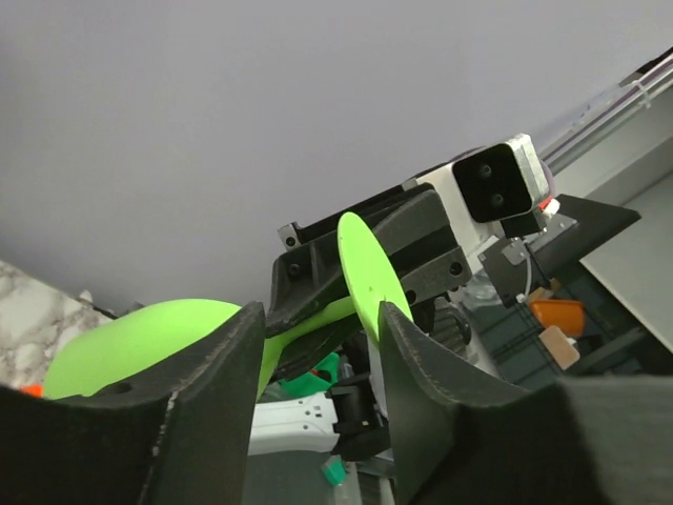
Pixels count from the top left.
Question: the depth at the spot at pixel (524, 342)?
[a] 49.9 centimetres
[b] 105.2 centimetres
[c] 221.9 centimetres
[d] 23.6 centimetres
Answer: [c] 221.9 centimetres

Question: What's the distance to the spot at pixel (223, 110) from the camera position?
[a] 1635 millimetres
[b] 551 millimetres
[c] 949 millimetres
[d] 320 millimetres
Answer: [b] 551 millimetres

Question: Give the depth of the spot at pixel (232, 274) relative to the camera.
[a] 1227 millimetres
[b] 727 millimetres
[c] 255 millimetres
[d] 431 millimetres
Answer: [b] 727 millimetres

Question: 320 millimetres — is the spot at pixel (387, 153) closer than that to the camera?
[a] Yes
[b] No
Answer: [b] No

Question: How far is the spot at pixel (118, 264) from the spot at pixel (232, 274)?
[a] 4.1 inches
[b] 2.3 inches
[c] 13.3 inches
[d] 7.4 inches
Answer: [d] 7.4 inches

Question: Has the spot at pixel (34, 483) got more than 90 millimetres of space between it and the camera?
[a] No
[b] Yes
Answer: [a] No

